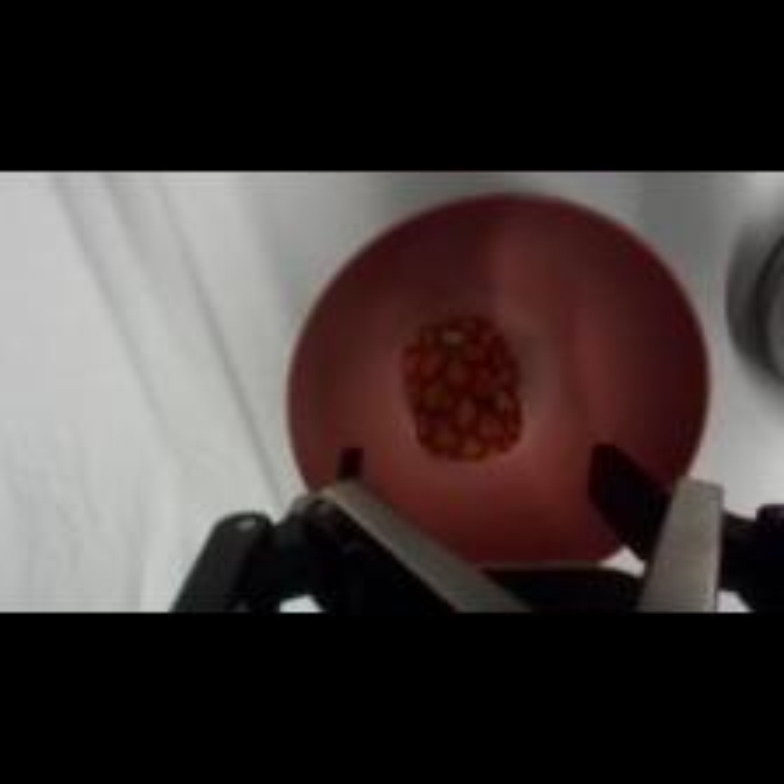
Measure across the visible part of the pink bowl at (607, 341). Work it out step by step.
Physical size ≈ 16.6 cm
Edge pixels: (327, 293), (690, 459)
Size in the image = √((690 − 327)² + (459 − 293)²) = 399 px
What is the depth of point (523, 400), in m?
0.23
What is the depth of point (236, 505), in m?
0.26
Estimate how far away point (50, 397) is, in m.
0.24
